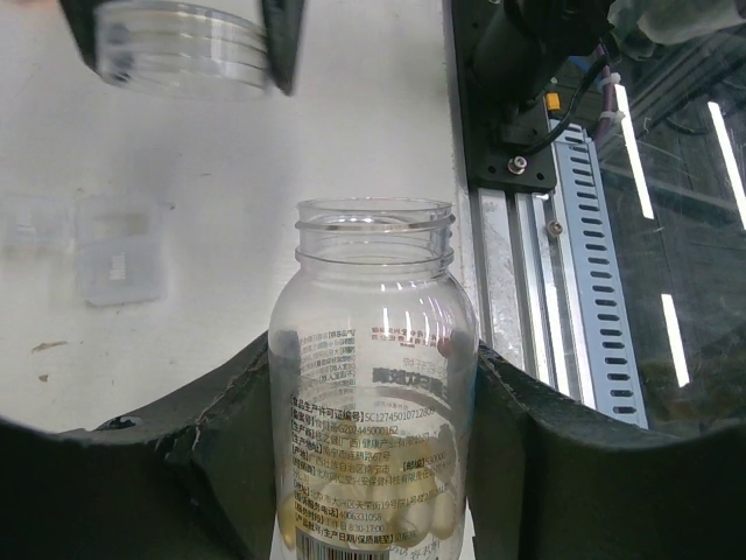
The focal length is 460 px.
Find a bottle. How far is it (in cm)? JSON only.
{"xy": [374, 323], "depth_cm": 9.3}
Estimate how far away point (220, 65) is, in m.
0.104
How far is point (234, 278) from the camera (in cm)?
26.7
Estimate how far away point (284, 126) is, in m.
0.308
